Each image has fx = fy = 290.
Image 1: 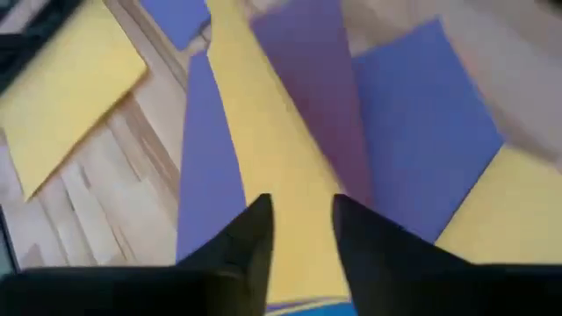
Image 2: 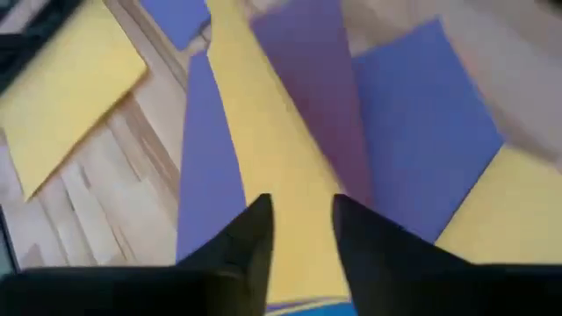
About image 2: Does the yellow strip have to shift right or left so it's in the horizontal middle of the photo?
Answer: left
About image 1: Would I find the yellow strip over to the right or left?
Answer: right
